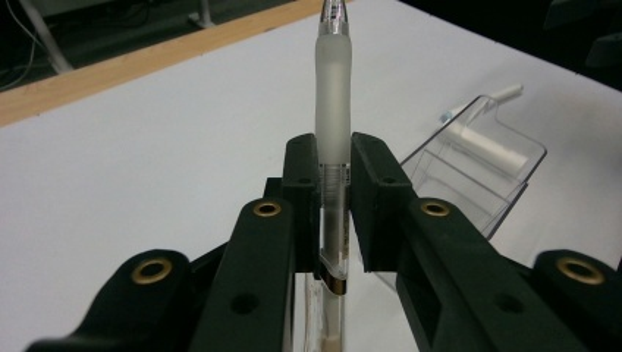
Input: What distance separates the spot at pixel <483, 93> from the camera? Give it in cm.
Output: roughly 42.8 cm
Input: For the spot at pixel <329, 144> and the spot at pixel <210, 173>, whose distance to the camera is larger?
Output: the spot at pixel <210, 173>
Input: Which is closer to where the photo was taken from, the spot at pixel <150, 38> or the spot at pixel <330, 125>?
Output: the spot at pixel <330, 125>
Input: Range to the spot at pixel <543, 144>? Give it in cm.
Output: roughly 36.9 cm
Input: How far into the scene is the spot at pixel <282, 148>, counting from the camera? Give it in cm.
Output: roughly 33.9 cm
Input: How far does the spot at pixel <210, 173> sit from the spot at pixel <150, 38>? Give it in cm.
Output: roughly 184.8 cm
